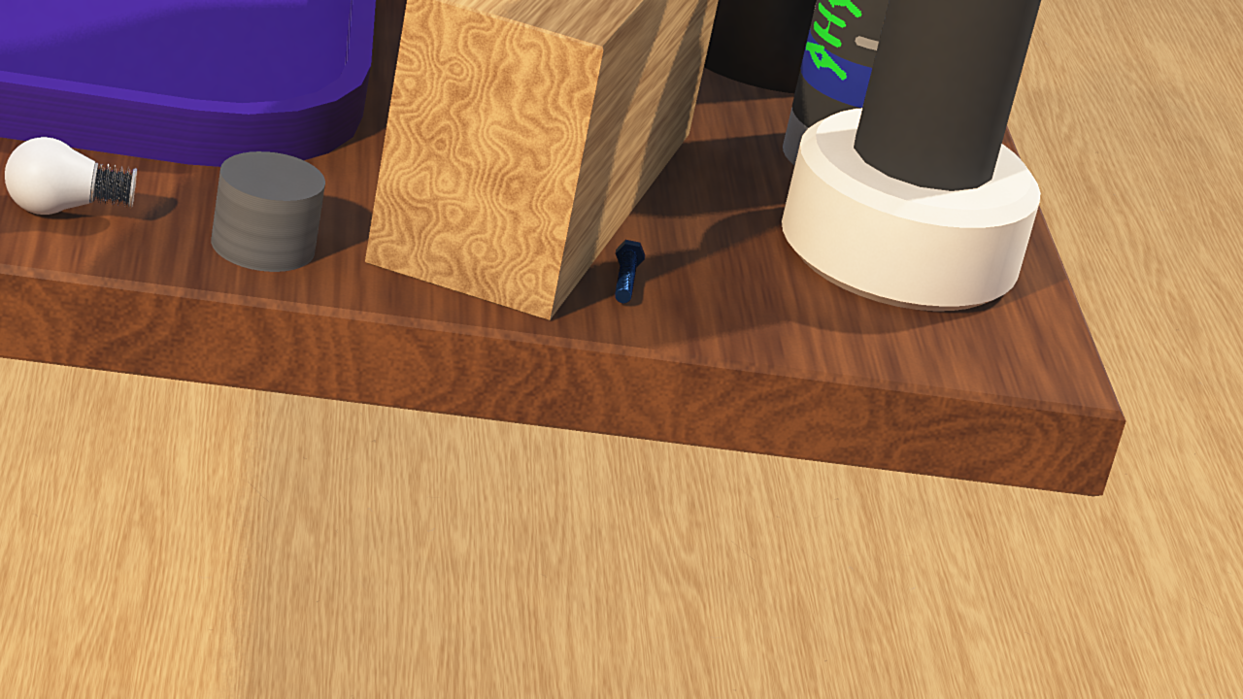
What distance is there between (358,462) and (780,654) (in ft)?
1.132

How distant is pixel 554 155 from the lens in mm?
816

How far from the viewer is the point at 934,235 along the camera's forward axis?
87.2 cm

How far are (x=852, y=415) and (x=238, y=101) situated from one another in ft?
0.727

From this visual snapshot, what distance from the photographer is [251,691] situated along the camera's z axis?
6.143ft

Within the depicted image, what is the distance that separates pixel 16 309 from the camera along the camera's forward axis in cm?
81.6

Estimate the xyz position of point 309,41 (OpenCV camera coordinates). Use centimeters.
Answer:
(-10.3, -10.2, 96.9)

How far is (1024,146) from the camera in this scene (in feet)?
9.349

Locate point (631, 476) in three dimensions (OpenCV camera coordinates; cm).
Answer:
(0.8, 9.4, 218.5)

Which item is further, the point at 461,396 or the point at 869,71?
the point at 869,71

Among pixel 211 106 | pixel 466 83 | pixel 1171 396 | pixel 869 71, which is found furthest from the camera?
pixel 1171 396

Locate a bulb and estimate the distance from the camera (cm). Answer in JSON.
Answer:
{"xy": [62, 178], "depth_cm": 82.7}

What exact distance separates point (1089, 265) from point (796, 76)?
167.4 cm

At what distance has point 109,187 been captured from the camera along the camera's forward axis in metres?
0.835

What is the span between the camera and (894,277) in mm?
879

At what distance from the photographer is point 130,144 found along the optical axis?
879 millimetres

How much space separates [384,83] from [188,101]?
0.315 ft

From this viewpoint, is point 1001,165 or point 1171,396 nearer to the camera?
point 1001,165
